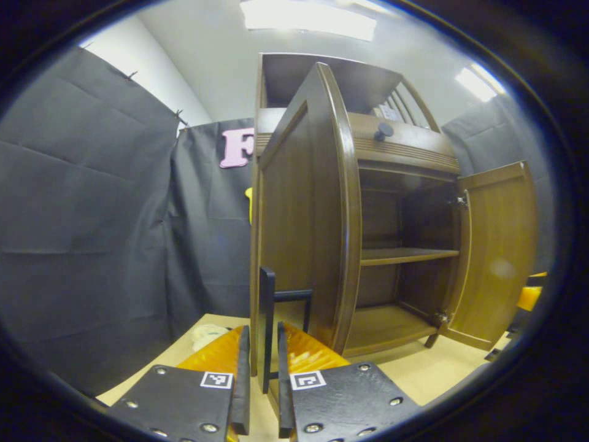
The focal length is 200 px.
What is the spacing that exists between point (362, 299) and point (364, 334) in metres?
0.229

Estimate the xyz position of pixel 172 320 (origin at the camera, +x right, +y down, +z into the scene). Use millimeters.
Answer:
(-708, 699, 874)

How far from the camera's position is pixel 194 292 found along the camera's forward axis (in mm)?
979

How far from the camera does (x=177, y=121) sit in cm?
122.0

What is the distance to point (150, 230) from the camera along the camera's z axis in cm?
88.0

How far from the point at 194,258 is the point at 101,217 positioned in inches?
23.62

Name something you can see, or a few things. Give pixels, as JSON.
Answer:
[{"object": "slim black handle", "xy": [267, 319]}]

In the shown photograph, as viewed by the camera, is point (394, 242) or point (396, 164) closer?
point (396, 164)

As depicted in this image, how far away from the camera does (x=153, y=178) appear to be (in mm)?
944

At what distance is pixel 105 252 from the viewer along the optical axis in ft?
1.818

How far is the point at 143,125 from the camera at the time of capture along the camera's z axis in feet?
2.719

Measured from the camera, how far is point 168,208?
105.6 centimetres

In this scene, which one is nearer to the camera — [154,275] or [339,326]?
[339,326]

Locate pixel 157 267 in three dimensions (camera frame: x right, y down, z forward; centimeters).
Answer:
(-75.0, 30.3, 87.4)

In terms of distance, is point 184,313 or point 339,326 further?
point 184,313

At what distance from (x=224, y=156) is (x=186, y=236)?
2.202 feet

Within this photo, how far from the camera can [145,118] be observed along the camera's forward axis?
844mm

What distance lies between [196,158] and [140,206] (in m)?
0.568
